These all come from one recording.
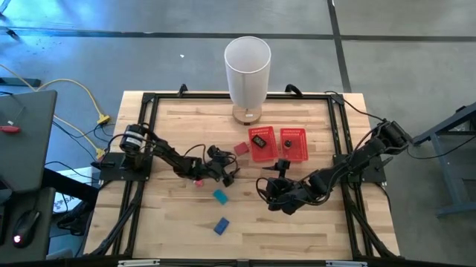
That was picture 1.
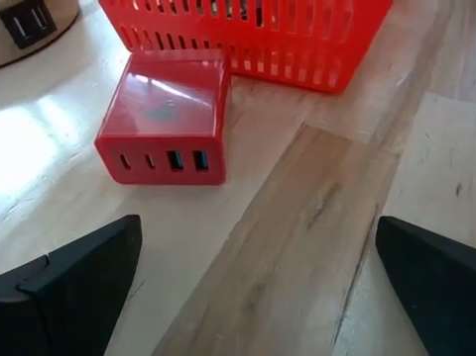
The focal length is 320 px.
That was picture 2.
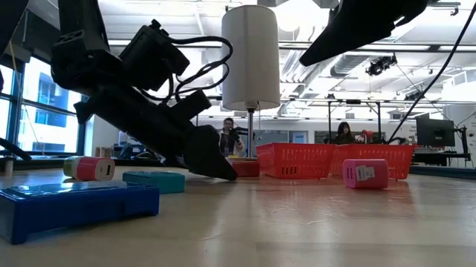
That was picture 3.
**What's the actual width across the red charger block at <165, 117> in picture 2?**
I'd say 4.1 centimeters.

